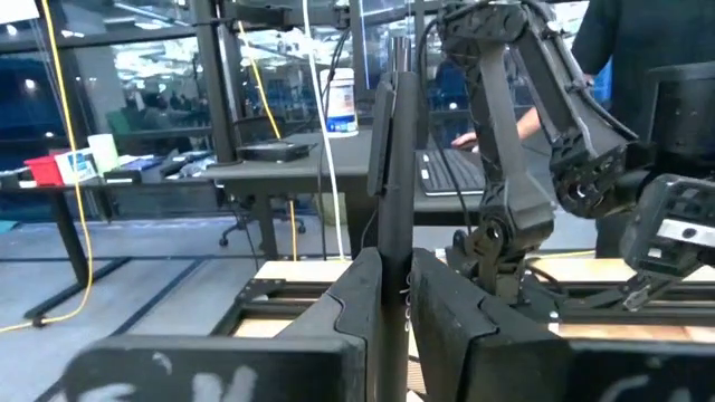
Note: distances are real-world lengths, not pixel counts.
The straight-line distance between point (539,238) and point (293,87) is 279.5 centimeters.
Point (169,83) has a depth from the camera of 296.4 centimeters.
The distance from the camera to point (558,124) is 35.3 centimeters.
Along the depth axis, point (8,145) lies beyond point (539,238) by 259.4 centimeters.
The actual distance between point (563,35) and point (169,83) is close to 326.5 centimeters.
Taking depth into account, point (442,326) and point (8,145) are 421.2 centimeters apart.
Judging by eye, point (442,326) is 7.5 centimeters from the camera.
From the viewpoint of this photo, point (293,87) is 292.1 centimeters away.
